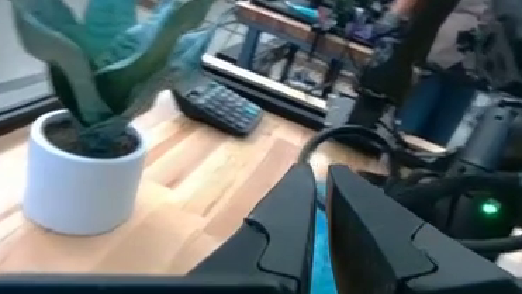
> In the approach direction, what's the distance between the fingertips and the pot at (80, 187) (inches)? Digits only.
9.0
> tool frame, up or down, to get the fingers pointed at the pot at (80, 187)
down
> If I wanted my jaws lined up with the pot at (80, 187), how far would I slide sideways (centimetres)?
17.8 to the left
